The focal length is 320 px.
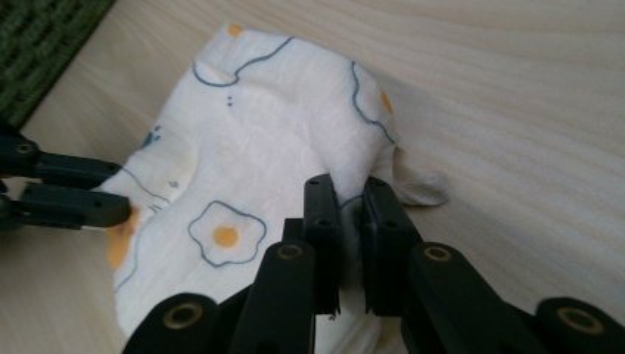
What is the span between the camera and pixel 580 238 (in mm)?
96

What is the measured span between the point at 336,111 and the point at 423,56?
55 mm

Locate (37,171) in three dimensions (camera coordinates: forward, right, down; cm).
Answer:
(15.0, -12.9, -0.3)

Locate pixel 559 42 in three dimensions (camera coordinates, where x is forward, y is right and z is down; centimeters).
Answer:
(11.2, 8.7, -4.8)

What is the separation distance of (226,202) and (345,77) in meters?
0.065

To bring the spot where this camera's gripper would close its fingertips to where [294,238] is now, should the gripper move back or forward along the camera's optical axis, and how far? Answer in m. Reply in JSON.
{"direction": "back", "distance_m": 0.030}

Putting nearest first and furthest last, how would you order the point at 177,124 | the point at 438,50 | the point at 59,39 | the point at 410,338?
the point at 410,338 → the point at 438,50 → the point at 177,124 → the point at 59,39

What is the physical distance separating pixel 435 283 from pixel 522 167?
2.83 inches

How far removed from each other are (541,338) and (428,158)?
76 millimetres

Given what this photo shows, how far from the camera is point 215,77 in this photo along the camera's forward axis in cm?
14.7

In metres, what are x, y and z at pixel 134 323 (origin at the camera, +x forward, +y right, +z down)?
(0.123, -0.069, 0.057)

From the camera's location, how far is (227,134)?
0.138 meters

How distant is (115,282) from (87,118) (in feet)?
0.458

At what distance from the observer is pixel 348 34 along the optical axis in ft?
0.492

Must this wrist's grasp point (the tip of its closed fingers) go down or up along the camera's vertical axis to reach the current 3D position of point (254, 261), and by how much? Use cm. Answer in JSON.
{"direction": "down", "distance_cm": 2.1}

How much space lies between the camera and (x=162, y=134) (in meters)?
0.156

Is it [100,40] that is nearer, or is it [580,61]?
[580,61]

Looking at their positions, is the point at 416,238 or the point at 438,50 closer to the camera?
the point at 416,238

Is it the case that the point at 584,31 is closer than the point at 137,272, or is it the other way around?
the point at 584,31

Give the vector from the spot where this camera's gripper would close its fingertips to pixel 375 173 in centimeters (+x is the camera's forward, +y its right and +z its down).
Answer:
(-0.8, 1.2, -1.0)

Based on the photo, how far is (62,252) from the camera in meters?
0.198

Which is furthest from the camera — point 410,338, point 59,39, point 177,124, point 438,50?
point 59,39

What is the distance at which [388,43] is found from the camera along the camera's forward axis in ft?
0.459

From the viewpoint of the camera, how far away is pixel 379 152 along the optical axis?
10.1 cm

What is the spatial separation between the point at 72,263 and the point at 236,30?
167 millimetres

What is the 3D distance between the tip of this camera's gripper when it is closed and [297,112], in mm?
37

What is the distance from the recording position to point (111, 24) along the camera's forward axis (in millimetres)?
246
